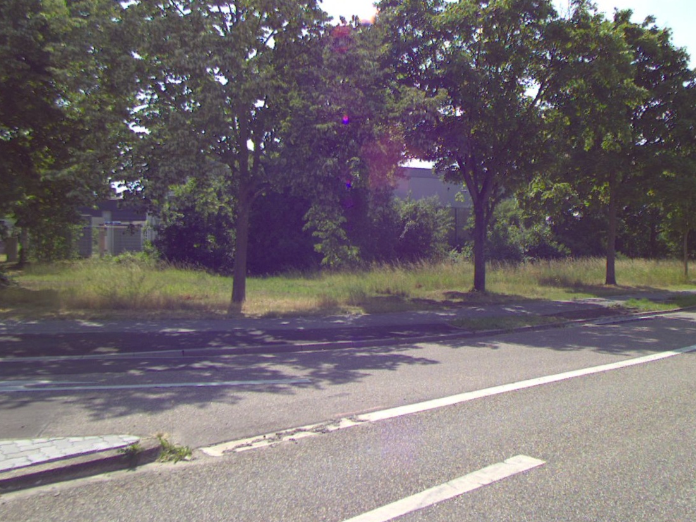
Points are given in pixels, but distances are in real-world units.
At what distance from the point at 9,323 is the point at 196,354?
4.52m

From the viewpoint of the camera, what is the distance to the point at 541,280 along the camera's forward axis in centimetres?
2817

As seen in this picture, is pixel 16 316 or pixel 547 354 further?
pixel 16 316

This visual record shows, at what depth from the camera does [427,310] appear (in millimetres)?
17043

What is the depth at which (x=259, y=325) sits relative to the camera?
1290cm

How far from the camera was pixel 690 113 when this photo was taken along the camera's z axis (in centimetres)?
2789

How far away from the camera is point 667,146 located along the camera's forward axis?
90.2 feet

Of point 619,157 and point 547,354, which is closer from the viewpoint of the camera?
point 547,354

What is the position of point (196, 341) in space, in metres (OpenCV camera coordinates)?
(-2.61, 1.34, 10.87)

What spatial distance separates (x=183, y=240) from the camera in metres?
36.1

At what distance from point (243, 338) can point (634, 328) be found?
9020mm

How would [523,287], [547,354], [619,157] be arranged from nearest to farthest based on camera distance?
[547,354] < [523,287] < [619,157]

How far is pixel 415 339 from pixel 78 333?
620cm

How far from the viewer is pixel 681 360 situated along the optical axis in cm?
989

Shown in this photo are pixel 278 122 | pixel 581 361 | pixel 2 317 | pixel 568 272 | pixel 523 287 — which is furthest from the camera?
pixel 568 272

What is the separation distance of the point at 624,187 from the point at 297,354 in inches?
825

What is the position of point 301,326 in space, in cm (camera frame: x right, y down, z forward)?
(-95, 129, 1289)

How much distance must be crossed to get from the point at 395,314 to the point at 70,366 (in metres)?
8.57

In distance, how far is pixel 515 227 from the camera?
4782 centimetres

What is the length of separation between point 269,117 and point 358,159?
3.28 metres

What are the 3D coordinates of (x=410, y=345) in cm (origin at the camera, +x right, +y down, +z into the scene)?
(113, 148, 1140)

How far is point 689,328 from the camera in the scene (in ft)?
47.6

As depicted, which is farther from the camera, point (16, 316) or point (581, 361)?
point (16, 316)
